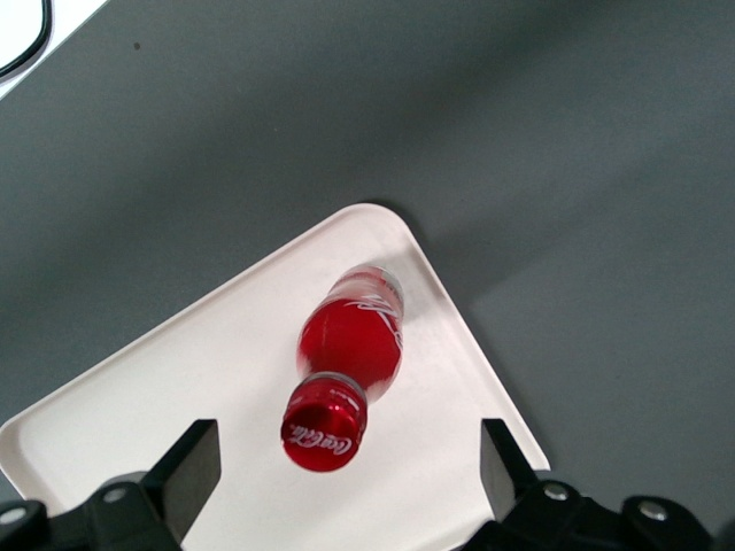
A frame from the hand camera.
viewer distance to the surface at (610, 82): 284mm
the surface at (586, 260) z distance from camera: 304mm
range to the surface at (605, 204): 298mm
the surface at (129, 278) z distance from camera: 320mm
